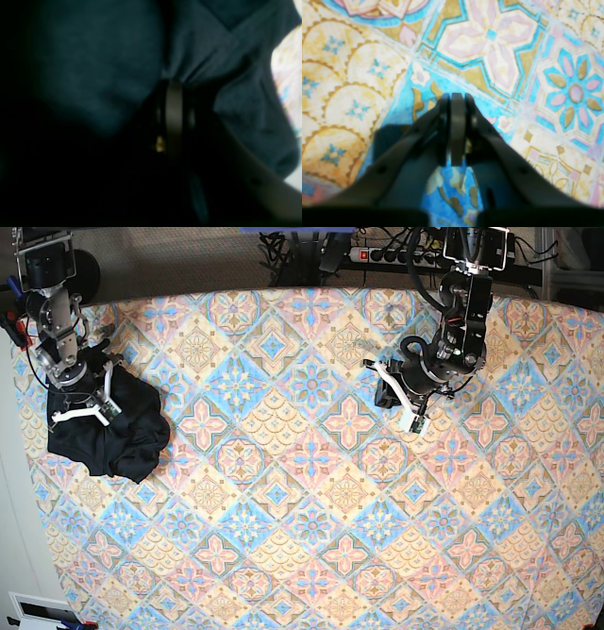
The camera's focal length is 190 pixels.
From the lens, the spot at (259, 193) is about 4.9cm away.
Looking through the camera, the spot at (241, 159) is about 6.2cm away.
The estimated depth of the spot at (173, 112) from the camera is 9.2cm.
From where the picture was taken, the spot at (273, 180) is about 5.3cm away.
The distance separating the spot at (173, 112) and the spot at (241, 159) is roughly 3.9cm.
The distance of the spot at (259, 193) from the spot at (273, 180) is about 0.8cm.
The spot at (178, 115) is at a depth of 9.2cm.
